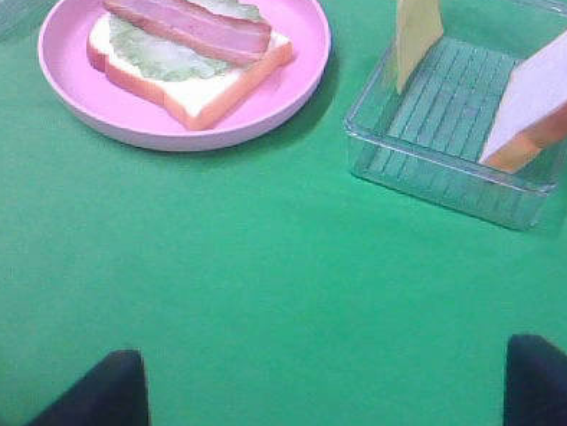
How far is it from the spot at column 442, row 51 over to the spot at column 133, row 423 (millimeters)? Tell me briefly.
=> Close to 499 millimetres.
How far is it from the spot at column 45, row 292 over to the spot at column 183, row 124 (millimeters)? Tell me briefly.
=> Close to 144 millimetres.
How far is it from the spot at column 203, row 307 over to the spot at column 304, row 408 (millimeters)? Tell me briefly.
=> Close to 82 millimetres.
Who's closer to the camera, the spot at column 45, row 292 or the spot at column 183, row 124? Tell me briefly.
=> It's the spot at column 45, row 292.
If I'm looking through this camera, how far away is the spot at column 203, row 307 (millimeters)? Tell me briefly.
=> It's roughly 409 millimetres from the lens.
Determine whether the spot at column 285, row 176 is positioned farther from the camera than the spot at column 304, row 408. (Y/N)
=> Y.
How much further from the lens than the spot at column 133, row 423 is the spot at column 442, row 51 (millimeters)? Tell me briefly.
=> 450 millimetres farther.
